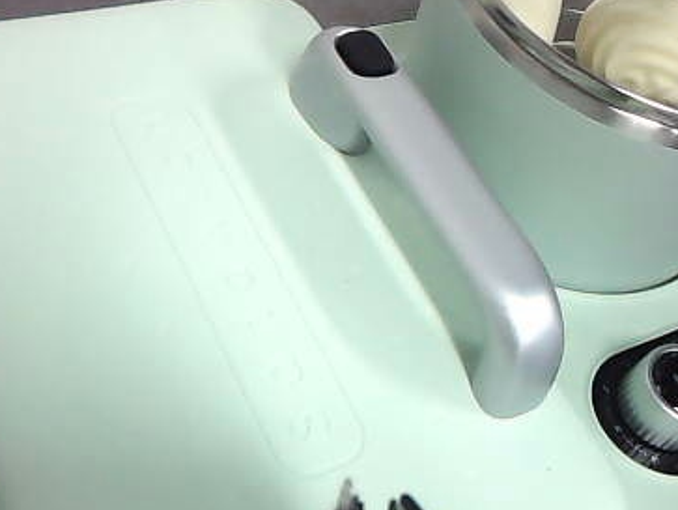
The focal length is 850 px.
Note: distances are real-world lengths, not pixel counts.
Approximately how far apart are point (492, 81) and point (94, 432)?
0.167m

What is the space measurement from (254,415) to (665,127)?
0.152m

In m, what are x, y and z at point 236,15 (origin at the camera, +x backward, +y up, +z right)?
(-0.335, 0.091, -0.039)

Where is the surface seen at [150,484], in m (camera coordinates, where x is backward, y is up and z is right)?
(-0.219, -0.060, -0.049)

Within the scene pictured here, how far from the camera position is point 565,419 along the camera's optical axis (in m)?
0.252

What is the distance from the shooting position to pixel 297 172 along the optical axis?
0.960ft

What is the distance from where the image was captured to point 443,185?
244mm

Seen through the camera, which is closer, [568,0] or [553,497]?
[553,497]

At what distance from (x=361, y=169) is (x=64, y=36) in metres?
0.115

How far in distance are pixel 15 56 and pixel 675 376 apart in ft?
0.821

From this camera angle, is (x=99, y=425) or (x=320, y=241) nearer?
(x=99, y=425)

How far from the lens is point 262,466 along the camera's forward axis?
0.227 metres

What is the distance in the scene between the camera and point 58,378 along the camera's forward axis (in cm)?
23.3

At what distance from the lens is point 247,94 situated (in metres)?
0.311

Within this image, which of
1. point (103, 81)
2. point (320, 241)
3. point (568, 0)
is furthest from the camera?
point (568, 0)

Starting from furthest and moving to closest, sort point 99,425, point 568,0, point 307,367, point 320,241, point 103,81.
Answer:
point 568,0 → point 103,81 → point 320,241 → point 307,367 → point 99,425

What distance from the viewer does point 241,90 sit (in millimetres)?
311

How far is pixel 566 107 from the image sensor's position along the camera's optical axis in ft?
0.884

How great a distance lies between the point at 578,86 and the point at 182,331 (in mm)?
141

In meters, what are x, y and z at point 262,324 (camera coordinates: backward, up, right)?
(-0.254, -0.021, -0.023)

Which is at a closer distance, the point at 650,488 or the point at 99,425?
the point at 99,425

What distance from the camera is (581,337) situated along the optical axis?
12.38 inches
